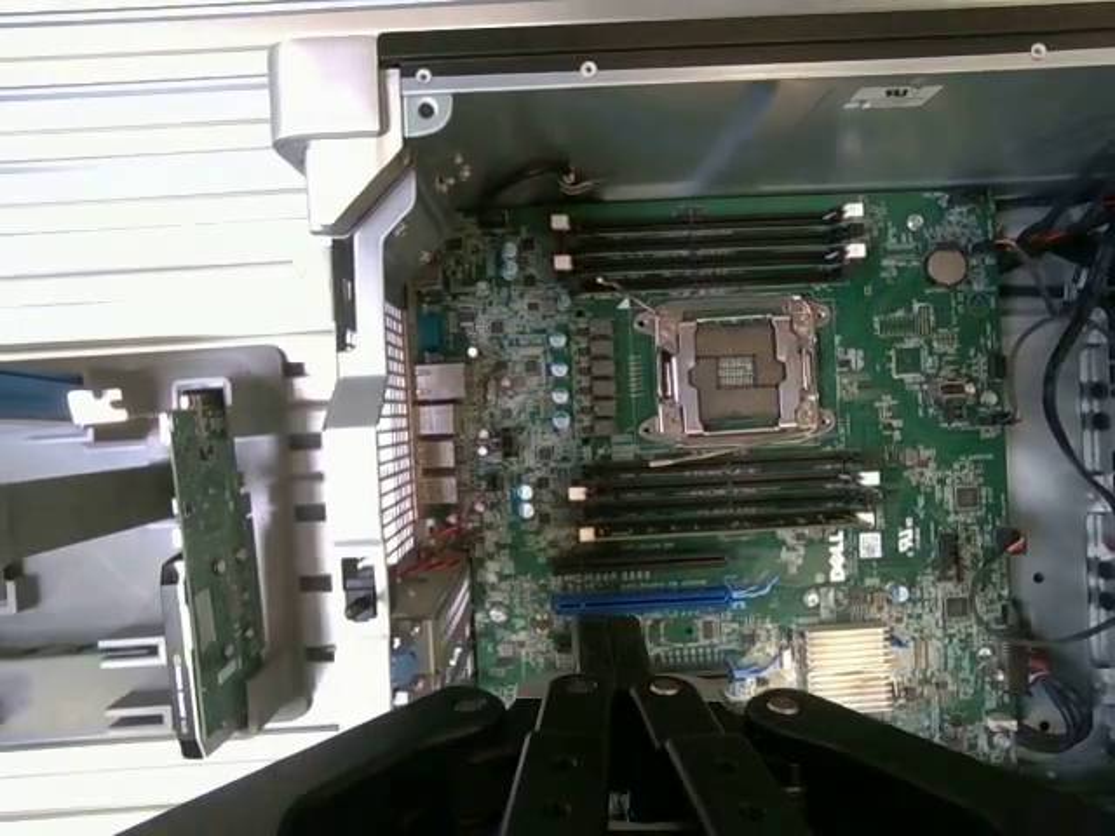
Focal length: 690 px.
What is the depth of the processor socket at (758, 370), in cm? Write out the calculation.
True size ≈ 8.2 cm
Edges: (658, 375), (818, 368)
Size in pixels = √((818 − 658)² + (375 − 368)²) = 160 px
Depth = focal length × true size ÷ size in pixels = 690 × 8.2 ÷ 160 = 35.4 cm
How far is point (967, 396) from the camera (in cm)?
35.7
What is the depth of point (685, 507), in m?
0.35
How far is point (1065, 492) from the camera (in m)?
0.36
